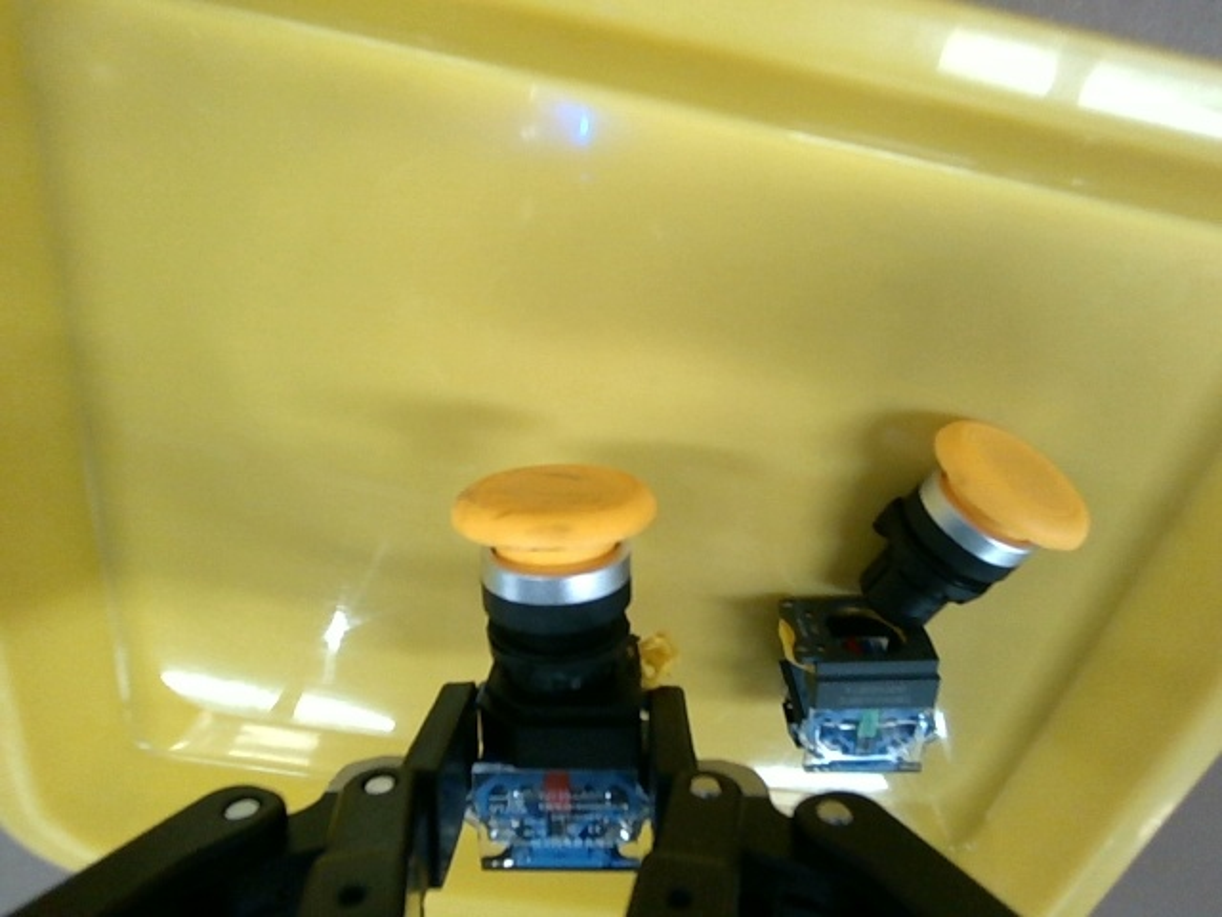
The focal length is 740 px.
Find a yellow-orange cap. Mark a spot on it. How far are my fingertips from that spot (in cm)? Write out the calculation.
Where the fingertips would meet: pixel (567, 730), depth ≈ 16.4 cm
Yellow-orange cap: pixel (1003, 486), depth ≈ 16.2 cm
Forward = object depth - fingertip depth = 16.2 - 16.4 = -0.2 cm
Right of the fingertips ≈ 9.6 cm
Down from the fingertips ≈ -5.4 cm
Distance = sqrt(forward^2 + right^2 + down^2) = sqrt((-0.2)^2 + 9.6^2 + (-5.4)^2) = 11.0 cm
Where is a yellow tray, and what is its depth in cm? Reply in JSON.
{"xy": [350, 258], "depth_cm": 16.4}
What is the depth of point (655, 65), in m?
0.137
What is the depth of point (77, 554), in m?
0.194
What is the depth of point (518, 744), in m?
0.141
